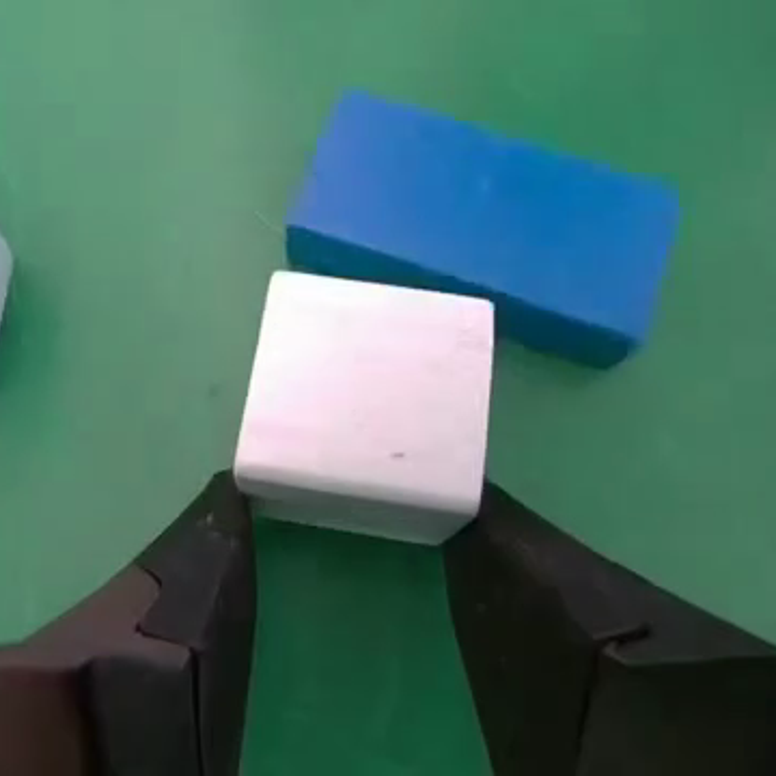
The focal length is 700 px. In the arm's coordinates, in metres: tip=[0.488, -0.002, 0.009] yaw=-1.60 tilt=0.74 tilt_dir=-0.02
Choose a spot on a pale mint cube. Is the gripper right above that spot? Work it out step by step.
Pale mint cube: at (367, 404)
Going straight down, the gripper lands at: (352, 517)
Offset right in the image ≈ 0.001 m
Offset up in the image ≈ 0.009 m
Image right, in the arm's axes = (cos(yaw), sin(yaw)) = (cos(-1.60), sin(-1.60)) = (-0.029, -1.000)
Image up, in the arm's axes = (-sin(yaw), cos(yaw)) = (1.000, -0.029)
Move = offset right × image right + offset up × image up = 0.001 × (-0.029, -1.000) + 0.009 × (1.000, -0.029) = (0.009, -0.001) m
New position = tip + move = (0.488, -0.002) + (0.009, -0.001) = (0.497, -0.003) m
Length of the move = √(0.009² + (-0.001)²) = 0.009 m
Lined up (within 0.02 m)? 0.009 < 0.02, so yes
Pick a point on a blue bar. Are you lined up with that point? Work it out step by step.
Blue bar: at (481, 223)
Going straight down, the gripper lands at: (352, 517)
Offset right in the image ≈ 0.022 m
Offset up in the image ≈ 0.044 m
Image right, in the arm's axes = (cos(yaw), sin(yaw)) = (cos(-1.60), sin(-1.60)) = (-0.029, -1.000)
Image up, in the arm's axes = (-sin(yaw), cos(yaw)) = (1.000, -0.029)
Move = offset right × image right + offset up × image up = 0.022 × (-0.029, -1.000) + 0.044 × (1.000, -0.029) = (0.043, -0.023) m
New position = tip + move = (0.488, -0.002) + (0.043, -0.023) = (0.531, -0.025) m
Length of the move = √(0.043² + (-0.023)²) = 0.049 m
Lined up (within 0.02 m)? 0.049 ≥ 0.02, so no
